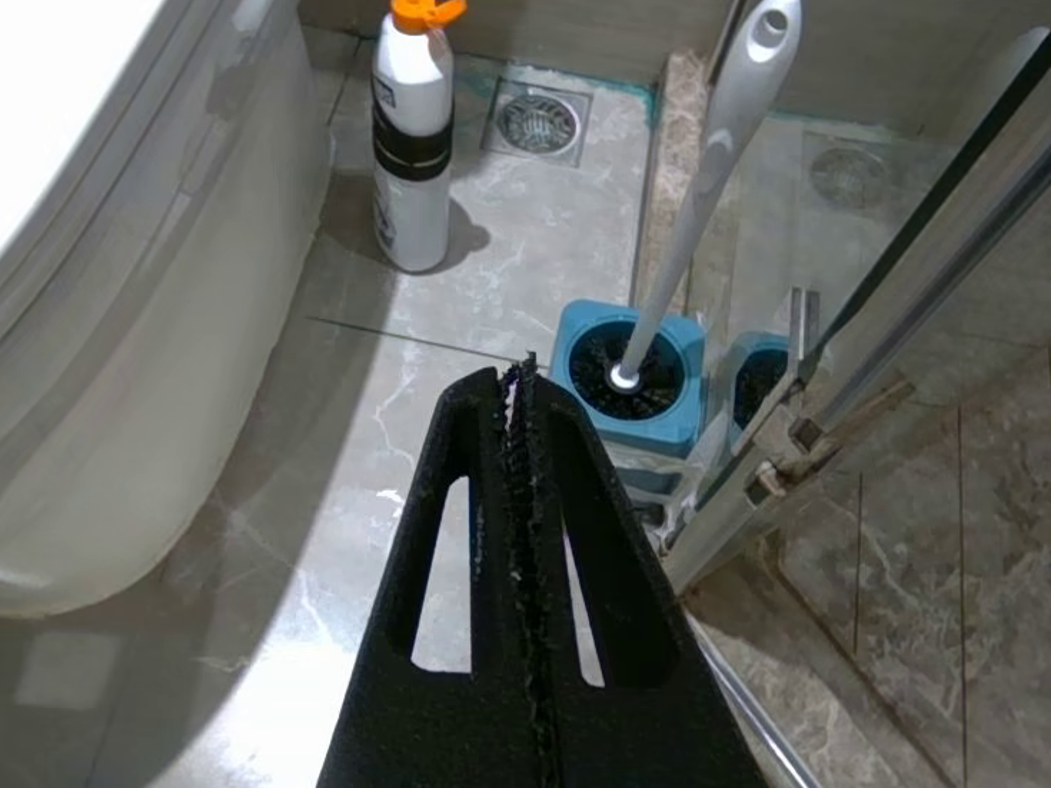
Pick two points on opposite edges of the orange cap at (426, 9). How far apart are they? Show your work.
Physical size ≈ 4.9 cm
Edge pixels: (392, 9), (465, 9)
Size in pixels = 465 - 392 = 73 px
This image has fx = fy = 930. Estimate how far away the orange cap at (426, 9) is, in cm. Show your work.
Depth = focal length * physical size / size in pixels = 930 * 4.9 / 73 = 62.4 cm
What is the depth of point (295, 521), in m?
0.716
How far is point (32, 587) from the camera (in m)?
0.619
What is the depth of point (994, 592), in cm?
64.7
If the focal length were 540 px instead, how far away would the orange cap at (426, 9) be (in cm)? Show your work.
Depth = focal length * physical size / size in pixels = 540 * 4.9 / 73 = 36.2 cm
